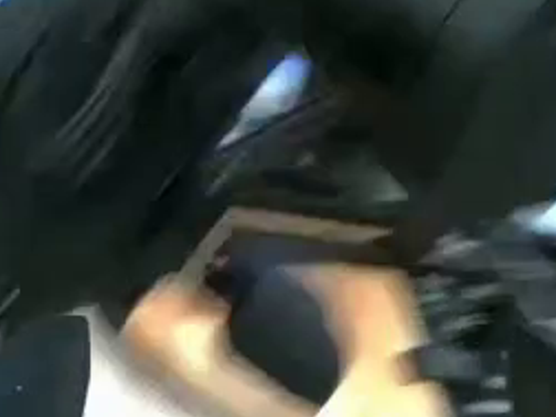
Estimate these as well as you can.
closer to camera: the surface at x=471, y=73 or the surface at x=367, y=254?
The surface at x=471, y=73 is in front.
I wonder if the surface at x=501, y=296 is further away from the camera than the surface at x=501, y=407. Return a boolean.
true
I want to know how far the surface at x=195, y=54 is from the camera. Measure in mm. A rough figure will do.
Roughly 181 mm from the viewpoint.
